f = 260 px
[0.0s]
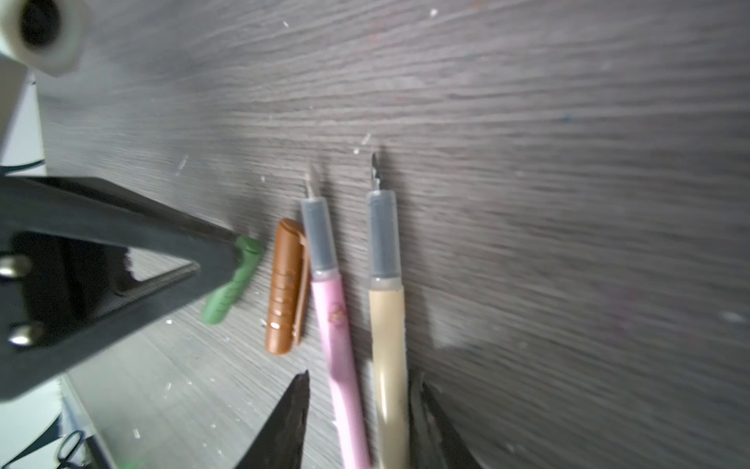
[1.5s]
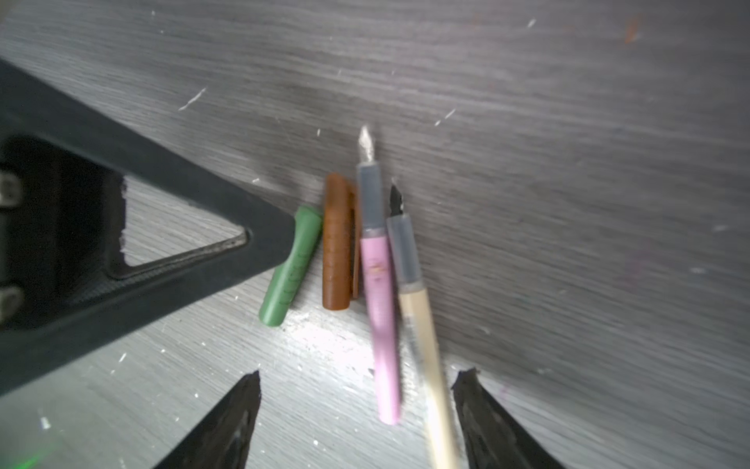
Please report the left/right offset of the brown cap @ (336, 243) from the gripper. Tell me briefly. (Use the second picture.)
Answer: Looks like 1.0 cm left.
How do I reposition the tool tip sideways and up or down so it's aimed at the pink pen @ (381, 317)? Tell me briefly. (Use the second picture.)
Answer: Roughly 1.0 cm right and 0.5 cm up.
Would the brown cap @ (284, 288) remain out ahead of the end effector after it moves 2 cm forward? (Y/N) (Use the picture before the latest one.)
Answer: Y
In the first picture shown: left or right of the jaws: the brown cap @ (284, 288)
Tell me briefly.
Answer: Should be left.
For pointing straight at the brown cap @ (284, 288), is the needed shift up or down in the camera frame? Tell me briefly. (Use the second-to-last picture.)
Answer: The gripper should go up.
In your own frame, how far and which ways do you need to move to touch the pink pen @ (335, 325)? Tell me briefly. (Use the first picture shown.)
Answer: Travel 0.9 cm left, 1.3 cm up and 1.5 cm forward.
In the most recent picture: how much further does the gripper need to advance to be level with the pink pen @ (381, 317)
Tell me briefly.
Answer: The pink pen @ (381, 317) is 2.8 cm ahead.
